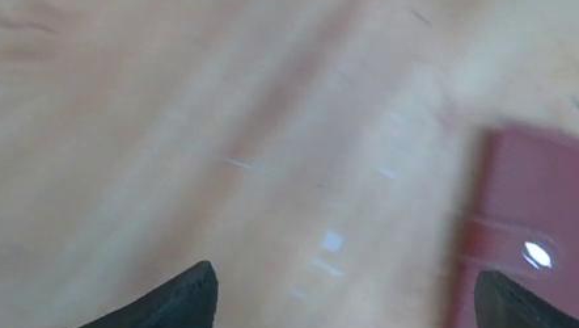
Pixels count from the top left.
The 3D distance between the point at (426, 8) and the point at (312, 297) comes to 13.6 centimetres.
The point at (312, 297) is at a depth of 24.1 centimetres.
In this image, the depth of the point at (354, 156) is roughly 24.5 centimetres.
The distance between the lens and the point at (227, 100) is 24.0 centimetres.
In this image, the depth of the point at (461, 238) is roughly 24.8 centimetres.
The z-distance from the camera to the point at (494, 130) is 25.1 centimetres.
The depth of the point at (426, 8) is 24.9 centimetres.
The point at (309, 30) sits 24.4 centimetres from the camera.
